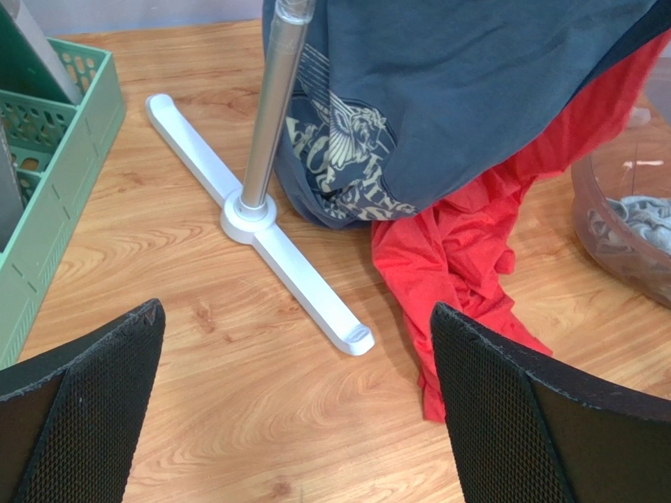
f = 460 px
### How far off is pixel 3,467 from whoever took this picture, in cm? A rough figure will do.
6

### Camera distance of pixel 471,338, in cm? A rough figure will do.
12

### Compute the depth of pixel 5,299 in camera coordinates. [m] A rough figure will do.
0.34

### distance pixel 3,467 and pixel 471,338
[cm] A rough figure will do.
10

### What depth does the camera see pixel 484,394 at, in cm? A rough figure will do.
11

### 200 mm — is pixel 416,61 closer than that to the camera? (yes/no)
No.

